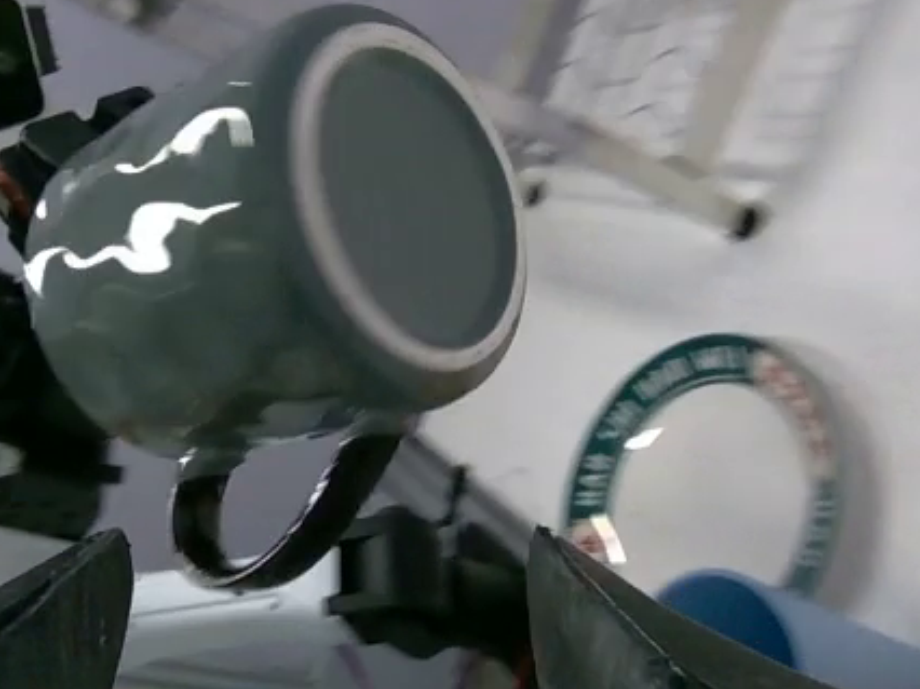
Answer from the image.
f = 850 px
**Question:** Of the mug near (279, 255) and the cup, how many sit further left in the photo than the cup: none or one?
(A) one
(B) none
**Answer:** A

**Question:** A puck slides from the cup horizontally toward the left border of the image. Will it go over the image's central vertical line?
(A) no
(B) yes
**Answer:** B

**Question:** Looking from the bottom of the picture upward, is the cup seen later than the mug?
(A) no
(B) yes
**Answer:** A

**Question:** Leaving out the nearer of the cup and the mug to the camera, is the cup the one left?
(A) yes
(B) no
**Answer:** A

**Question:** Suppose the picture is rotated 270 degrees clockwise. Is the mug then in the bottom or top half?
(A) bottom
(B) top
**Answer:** A

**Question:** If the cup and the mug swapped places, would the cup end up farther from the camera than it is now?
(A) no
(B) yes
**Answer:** A

